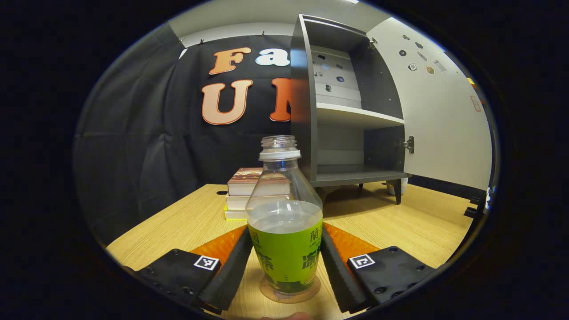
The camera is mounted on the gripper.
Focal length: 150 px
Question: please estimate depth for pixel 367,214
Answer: 14.4 in

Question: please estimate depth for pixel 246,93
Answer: 27.0 in

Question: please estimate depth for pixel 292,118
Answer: 23.1 in

